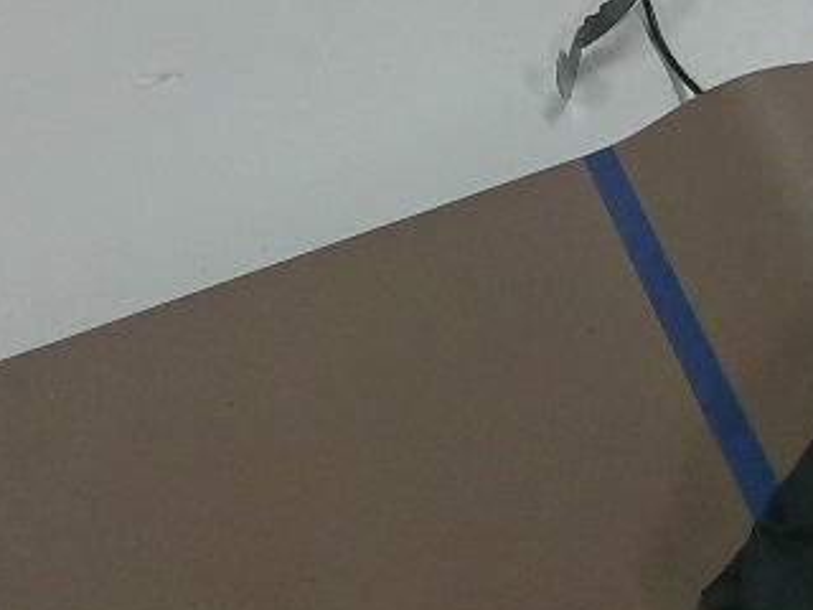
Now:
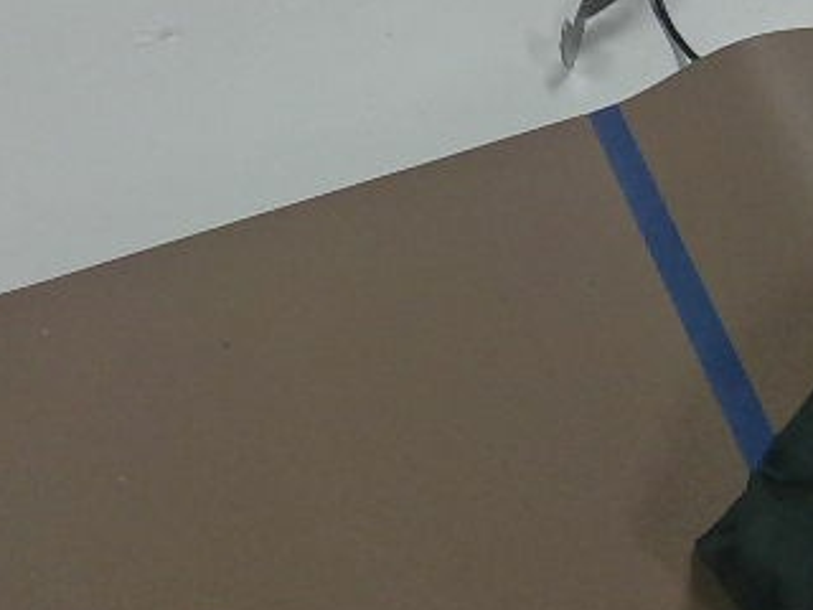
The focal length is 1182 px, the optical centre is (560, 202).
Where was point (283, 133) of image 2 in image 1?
[284, 173]
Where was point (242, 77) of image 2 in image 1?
[242, 118]
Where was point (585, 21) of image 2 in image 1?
[581, 50]
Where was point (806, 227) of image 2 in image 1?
[803, 269]
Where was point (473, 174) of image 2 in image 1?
[471, 223]
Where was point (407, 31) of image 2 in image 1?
[405, 66]
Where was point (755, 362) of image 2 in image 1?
[756, 408]
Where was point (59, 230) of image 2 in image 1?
[66, 278]
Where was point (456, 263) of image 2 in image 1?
[456, 315]
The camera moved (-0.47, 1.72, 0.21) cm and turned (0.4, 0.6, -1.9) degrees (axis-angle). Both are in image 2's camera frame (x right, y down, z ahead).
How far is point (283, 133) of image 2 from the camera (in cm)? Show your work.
In image 1: (284, 173)
Lens distortion: small
Without the rotation = (284, 173) rotated by (-0.4, -0.6, 1.9) degrees = (272, 172)
Shift in y = 172 - 133 = 39 px
Pixels from centre = 172 - 202 = -30 px
Depth = (focal length * move down - pixels from centre * move ahead) / shift = (1182 * 1.72 - (-30) * 0.21) / 39 = (2033.04 - (-6.3)) / 39 = 2039.34 / 39 = 52.3 cm
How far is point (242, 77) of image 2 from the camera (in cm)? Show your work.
In image 1: (242, 118)
Lens distortion: small
Without the rotation = (242, 118) rotated by (-0.4, -0.6, 1.9) degrees = (232, 115)
Shift in y = 115 - 77 = 38 px
Pixels from centre = 115 - 202 = -87 px
Depth = (focal length * move down - pixels from centre * move ahead) / shift = (1182 * 1.72 - (-87) * 0.21) / 38 = (2033.04 - (-18.27)) / 38 = 2051.31 / 38 = 54.0 cm
